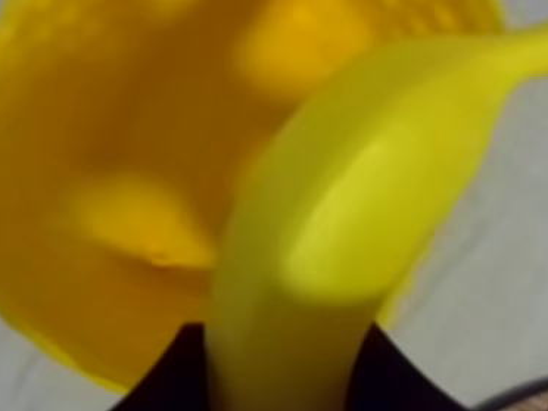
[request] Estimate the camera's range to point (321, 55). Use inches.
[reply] 12.2 in
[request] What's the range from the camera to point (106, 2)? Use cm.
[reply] 27.1 cm
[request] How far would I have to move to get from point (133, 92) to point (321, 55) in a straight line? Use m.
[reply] 0.106 m
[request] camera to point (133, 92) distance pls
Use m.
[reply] 0.302 m
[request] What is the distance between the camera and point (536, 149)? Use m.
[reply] 0.326 m
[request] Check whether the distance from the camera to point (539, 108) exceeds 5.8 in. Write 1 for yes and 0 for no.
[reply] 1
